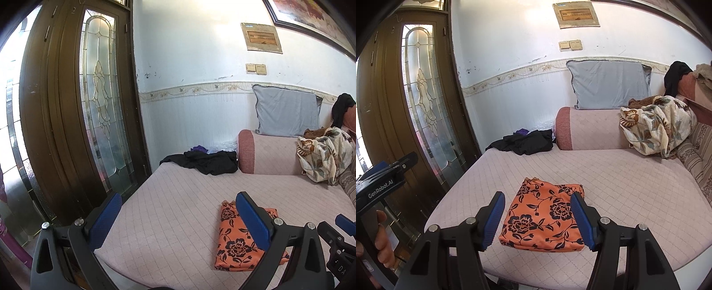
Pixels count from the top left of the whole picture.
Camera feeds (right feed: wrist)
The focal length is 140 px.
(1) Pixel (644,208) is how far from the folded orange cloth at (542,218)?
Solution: 34.2 cm
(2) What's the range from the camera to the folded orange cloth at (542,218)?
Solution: 35.8 cm
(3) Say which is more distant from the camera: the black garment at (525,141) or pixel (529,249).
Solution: the black garment at (525,141)
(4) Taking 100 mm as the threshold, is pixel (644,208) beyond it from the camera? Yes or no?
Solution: yes
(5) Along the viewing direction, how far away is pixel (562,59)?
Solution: 81.5 cm
